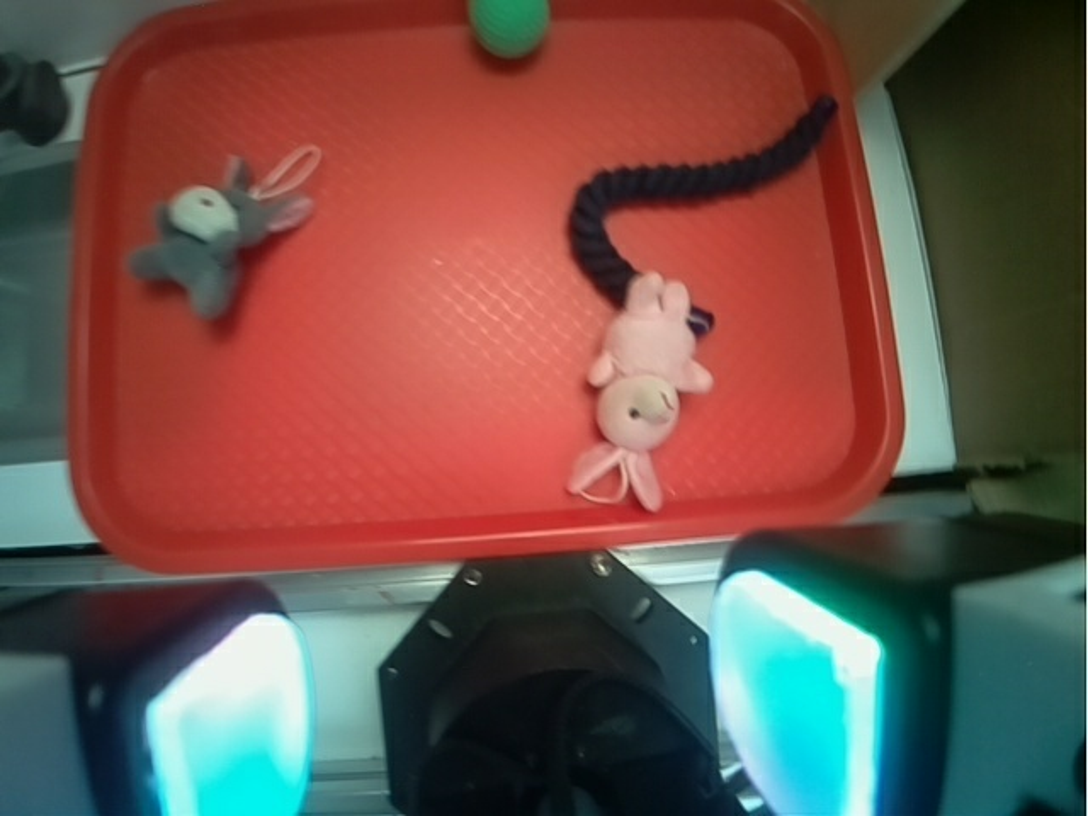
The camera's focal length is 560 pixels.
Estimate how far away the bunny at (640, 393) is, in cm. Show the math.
Real size ≈ 4.5 cm
Edges: (588, 372), (679, 410)
Size in pixels = √((679 − 588)² + (410 − 372)²) = 99 px
Distance = focal length × real size / size in pixels = 560 × 4.5 / 99 = 25.5 cm
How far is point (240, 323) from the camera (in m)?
0.28
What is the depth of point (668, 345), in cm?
25.7
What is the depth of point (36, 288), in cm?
28.4
